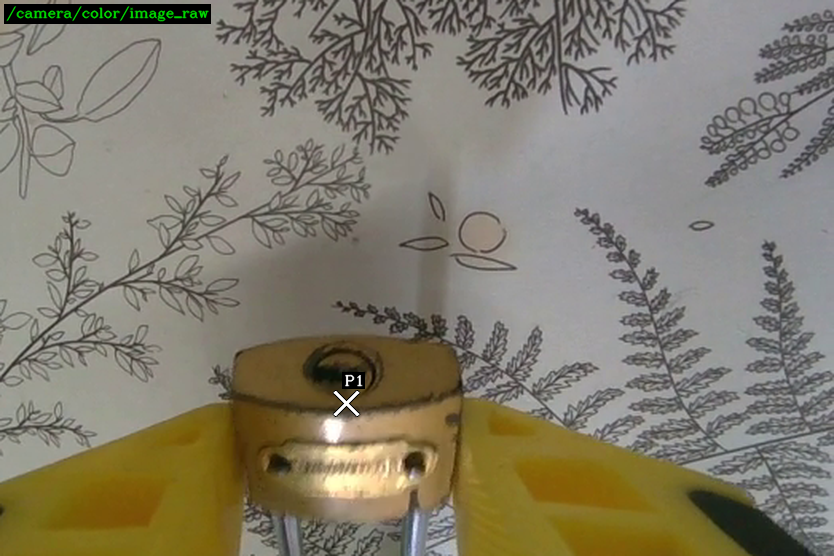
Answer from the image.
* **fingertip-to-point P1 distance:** 2.0 cm.
